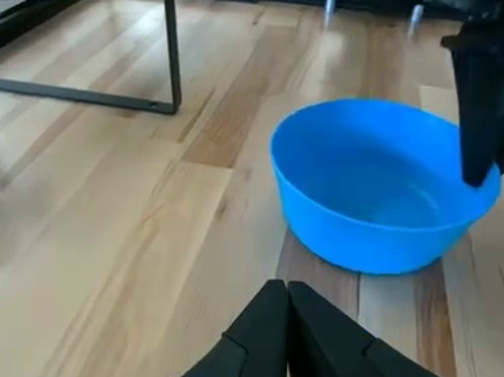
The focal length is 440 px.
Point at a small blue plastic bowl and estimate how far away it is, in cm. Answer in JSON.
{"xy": [382, 206], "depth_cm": 26.6}
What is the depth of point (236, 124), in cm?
34.0
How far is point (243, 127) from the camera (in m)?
0.337
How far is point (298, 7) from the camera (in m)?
0.557
